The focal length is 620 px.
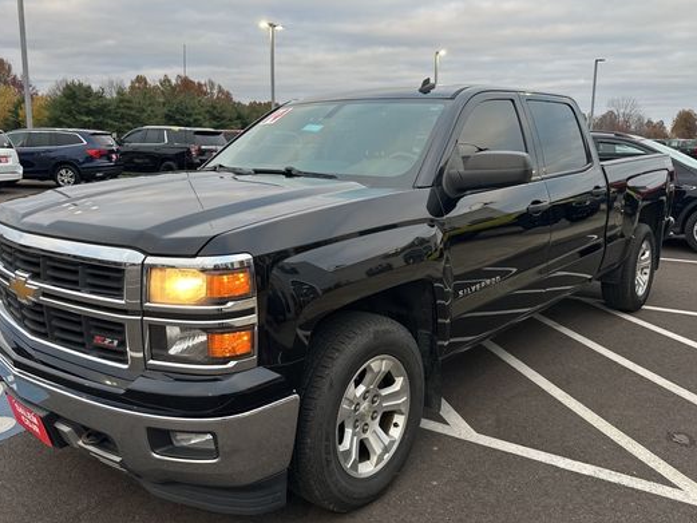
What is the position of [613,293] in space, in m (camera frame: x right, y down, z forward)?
(2.48, 0.30, 5.90)

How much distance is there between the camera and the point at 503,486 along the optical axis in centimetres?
304

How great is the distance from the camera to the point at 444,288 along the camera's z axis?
308 cm

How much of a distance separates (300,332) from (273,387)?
23 centimetres

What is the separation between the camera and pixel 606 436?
3.57m

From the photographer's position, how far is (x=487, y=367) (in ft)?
15.0

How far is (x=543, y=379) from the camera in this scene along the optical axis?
437 centimetres

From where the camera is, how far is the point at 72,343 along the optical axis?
2.45 m

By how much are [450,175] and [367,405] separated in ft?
3.86

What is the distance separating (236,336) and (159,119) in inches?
1887

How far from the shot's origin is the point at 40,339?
2567mm

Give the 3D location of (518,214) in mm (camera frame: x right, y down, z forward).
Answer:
(1004, -278, 3695)

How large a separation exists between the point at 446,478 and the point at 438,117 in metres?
1.89

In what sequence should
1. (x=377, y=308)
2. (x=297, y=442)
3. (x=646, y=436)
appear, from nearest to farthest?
(x=297, y=442), (x=377, y=308), (x=646, y=436)

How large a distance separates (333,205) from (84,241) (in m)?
0.99

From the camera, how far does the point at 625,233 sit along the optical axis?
5.41 metres

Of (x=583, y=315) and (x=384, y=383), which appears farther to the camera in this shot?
(x=583, y=315)

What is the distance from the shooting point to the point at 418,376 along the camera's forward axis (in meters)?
2.98

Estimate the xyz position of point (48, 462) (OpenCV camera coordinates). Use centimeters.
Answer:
(-153, 102, 317)

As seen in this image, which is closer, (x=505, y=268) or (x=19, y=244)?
(x=19, y=244)

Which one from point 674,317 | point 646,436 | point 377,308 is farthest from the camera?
point 674,317

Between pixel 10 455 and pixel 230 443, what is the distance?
171 cm
